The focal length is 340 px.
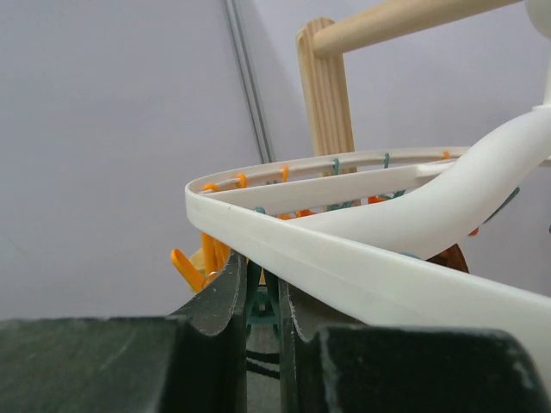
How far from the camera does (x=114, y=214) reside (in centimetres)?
71.6

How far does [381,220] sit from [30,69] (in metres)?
0.730

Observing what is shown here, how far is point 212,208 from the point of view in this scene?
5.69 inches

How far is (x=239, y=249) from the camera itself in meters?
0.127

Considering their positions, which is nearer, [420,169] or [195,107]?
[420,169]

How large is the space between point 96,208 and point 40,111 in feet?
0.669

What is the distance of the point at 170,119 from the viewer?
2.463 feet

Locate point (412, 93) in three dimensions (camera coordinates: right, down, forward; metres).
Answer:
(0.206, -0.180, 0.522)

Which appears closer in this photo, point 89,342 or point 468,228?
point 89,342

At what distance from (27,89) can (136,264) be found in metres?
0.393

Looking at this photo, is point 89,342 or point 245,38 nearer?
point 89,342

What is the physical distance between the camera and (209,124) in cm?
80.1

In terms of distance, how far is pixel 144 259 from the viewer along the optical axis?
2.508ft

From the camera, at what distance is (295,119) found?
0.755m

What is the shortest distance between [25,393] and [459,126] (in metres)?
0.555

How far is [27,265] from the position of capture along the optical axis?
2.108 ft

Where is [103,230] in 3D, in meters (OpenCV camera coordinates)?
(-0.361, 0.039, 0.708)

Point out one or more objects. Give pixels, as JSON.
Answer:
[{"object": "teal clip", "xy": [262, 301]}]
